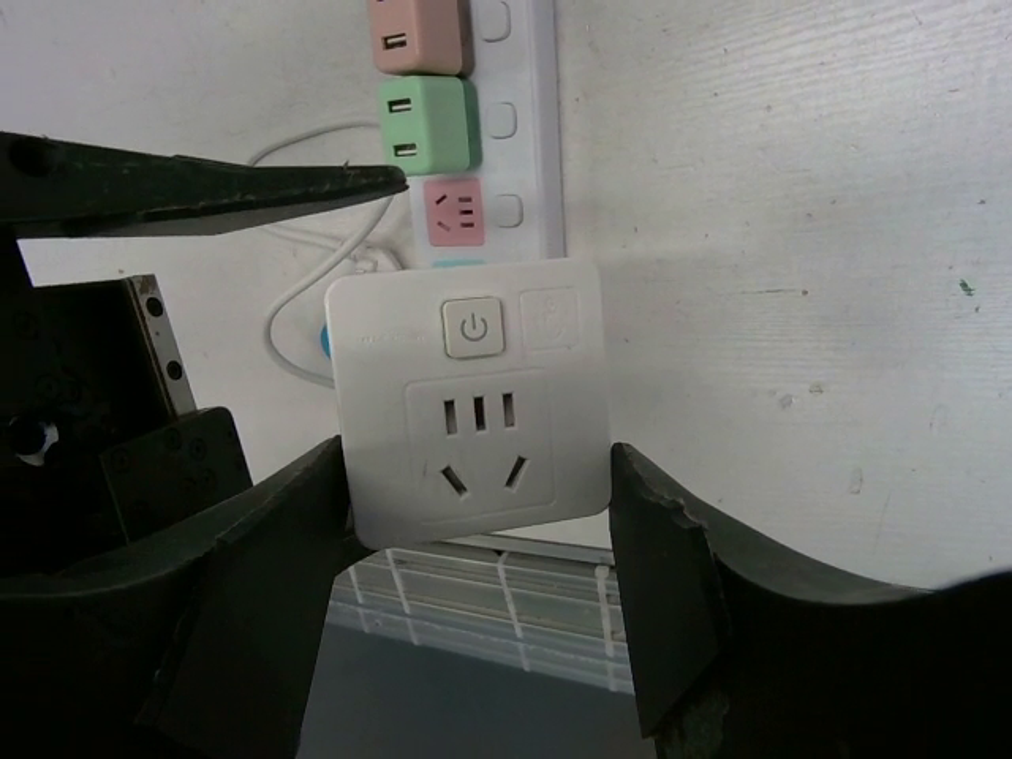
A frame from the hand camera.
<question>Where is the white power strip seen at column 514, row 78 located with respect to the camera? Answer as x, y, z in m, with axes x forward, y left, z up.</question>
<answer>(0.283, -0.004, 0.143)</answer>
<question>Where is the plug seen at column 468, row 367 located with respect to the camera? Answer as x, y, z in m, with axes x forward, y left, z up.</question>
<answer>(0.130, 0.008, 0.004)</answer>
